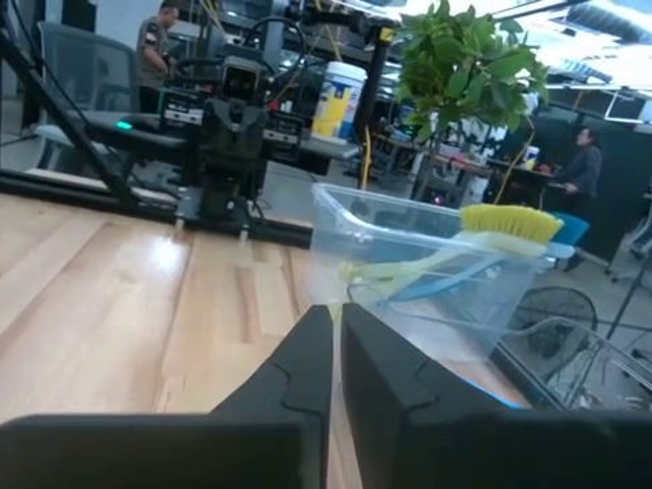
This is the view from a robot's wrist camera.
In this image, which is closer: the point at column 120, row 140 or the point at column 76, row 45? Use a full sentence. Answer: In the depth comparison of the point at column 120, row 140 and the point at column 76, row 45, the closer one is the point at column 120, row 140.
The point at column 535, row 222: less than 93 cm from camera? Answer: Yes
Which has the larger distance to the camera, the point at column 530, row 136 or the point at column 359, row 401? Use a full sentence. Answer: When the point at column 530, row 136 and the point at column 359, row 401 are compared by camera distance, the farther is the point at column 530, row 136.
I'd like the distance from the camera to the point at column 565, row 144. Report lengths in centimetres. Use a full sentence. Answer: Seen from the camera, the point at column 565, row 144 lies at a depth of 462.3 cm.
Could you estimate how far the point at column 309, row 371 is from the camera? Report lengths in centimetres. Use a full sentence. Answer: In camera coordinates, the point at column 309, row 371 has a depth of 7.0 cm.
The point at column 530, row 136 and the point at column 535, row 222: distance? Report lengths in centimetres. Use a full sentence. Answer: Measured point to point, the point at column 530, row 136 and the point at column 535, row 222 are 475.1 cm apart.
